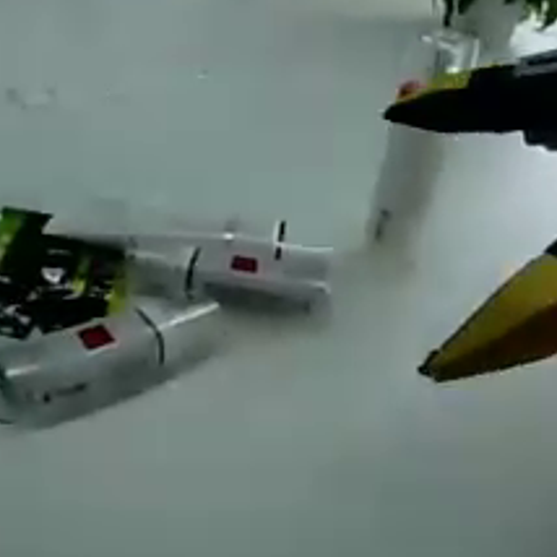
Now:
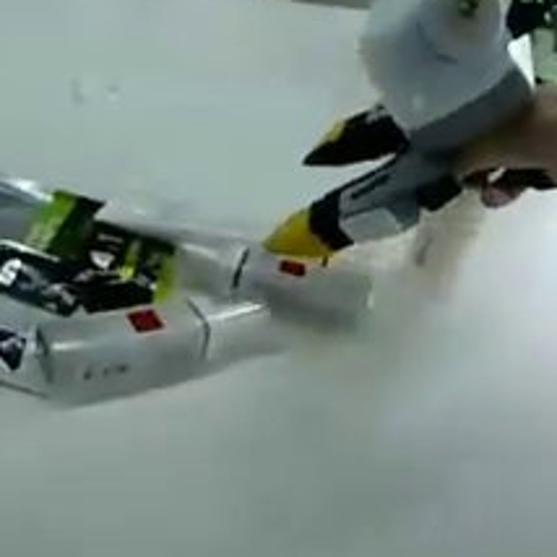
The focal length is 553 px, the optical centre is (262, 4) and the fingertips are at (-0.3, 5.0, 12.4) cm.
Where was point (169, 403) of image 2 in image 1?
[132, 415]
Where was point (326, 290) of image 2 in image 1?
[281, 282]
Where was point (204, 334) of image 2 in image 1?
[158, 343]
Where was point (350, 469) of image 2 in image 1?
[320, 467]
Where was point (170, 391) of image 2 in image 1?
[130, 404]
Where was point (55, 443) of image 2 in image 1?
[24, 469]
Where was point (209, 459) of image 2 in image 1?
[177, 470]
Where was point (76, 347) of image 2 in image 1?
[32, 371]
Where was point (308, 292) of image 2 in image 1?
[262, 287]
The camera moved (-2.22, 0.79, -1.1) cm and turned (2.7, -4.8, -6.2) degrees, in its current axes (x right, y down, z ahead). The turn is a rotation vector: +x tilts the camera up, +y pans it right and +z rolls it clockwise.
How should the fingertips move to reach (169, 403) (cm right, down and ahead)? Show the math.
In image 1: (132, 415)
Lens distortion: too large to triangulate
Depth by eye ≈ 21.3 cm
Right of the camera ≈ -4.5 cm
Down from the camera ≈ 19.2 cm
Offset = (right, down, depth) - fingertips = (-4.5, 19.2, 21.3) - (-0.3, 5.0, 12.4) = (-4.2, 14.2, 8.9) cm
Would closing now pinch that exact spot? no
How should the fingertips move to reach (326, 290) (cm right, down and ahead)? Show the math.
In image 1: (281, 282)
Lens distortion: too large to triangulate
Depth by eye ≈ 29.4 cm
Right of the camera ≈ 3.8 cm
Down from the camera ≈ 16.9 cm
Offset = (right, down, depth) - fingertips = (3.8, 16.9, 29.4) - (-0.3, 5.0, 12.4) = (4.1, 11.9, 17.0) cm
Would closing now pinch that exact spot? no
